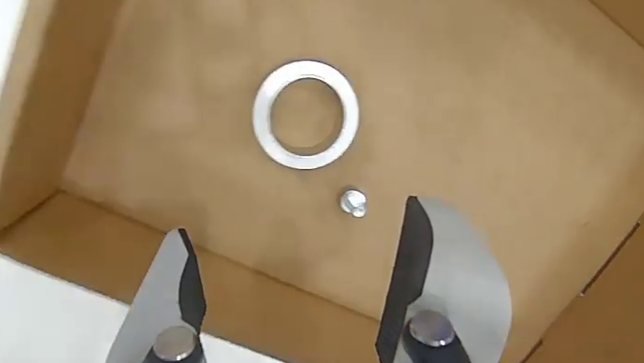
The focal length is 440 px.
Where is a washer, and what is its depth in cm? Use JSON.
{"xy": [298, 70], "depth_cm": 20.6}
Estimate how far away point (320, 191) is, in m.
0.237
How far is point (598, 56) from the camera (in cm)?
22.6
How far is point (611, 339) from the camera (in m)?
0.251
